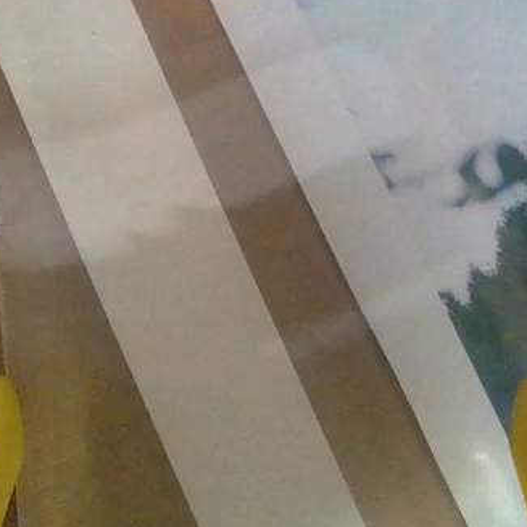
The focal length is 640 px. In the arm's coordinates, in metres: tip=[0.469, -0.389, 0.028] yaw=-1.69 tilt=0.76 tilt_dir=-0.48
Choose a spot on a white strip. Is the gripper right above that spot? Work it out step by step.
White strip: pixel (221, 390)
Where the gripper would land: (238, 399)
Gap right in the image: about -0.002 m
Gap up in the image: about 0.002 m
Image right, in the arm's axes = (cos(yaw), sin(yaw)) = (cos(-1.69), sin(-1.69)) = (-0.119, -0.993)
Image up, in the arm's axes = (-sin(yaw), cos(yaw)) = (0.993, -0.119)
Move = gap right * image right + gap up * image up = -0.002 * (-0.119, -0.993) + 0.002 * (0.993, -0.119) = (0.002, 0.002) m
Target = tip + move = (0.469, -0.389) + (0.002, 0.002) = (0.471, -0.387) m
Distance to move = sqrt(0.002^2 + 0.002^2) = 0.003 m
Lined up (within 0.02 m)? 0.003 < 0.02, so yes
